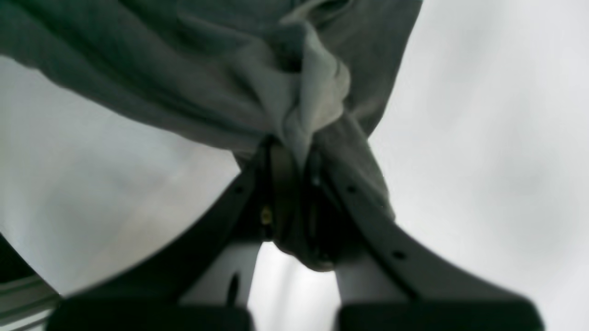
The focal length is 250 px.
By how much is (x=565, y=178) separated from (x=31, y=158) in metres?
0.435

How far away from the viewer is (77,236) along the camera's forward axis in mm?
227

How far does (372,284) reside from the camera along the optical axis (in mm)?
61

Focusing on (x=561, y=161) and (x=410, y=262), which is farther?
(x=561, y=161)

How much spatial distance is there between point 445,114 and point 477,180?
0.165 ft

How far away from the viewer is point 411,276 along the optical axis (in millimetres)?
51

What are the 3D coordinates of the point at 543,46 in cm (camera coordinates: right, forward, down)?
(16.7, 16.7, -8.1)

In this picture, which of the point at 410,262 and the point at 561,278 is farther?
the point at 561,278

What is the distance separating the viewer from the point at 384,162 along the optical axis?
0.182 m

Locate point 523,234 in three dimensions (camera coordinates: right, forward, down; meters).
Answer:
(0.152, 0.166, 0.046)

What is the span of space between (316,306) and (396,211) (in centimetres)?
9.3

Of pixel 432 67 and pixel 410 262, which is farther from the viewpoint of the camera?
pixel 432 67

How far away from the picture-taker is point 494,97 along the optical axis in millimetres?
171

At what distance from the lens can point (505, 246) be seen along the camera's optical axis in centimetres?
16.8

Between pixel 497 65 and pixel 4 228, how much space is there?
450 millimetres

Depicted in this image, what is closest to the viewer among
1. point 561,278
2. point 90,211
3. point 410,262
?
point 410,262

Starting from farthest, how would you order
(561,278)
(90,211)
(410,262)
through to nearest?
(90,211), (561,278), (410,262)

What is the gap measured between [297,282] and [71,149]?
0.769ft

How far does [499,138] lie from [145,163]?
0.271 m

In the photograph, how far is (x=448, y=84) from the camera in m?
0.176

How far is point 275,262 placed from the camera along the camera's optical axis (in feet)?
0.635

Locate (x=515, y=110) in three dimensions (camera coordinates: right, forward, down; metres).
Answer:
(0.149, 0.169, -0.038)

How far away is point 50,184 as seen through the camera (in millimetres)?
233
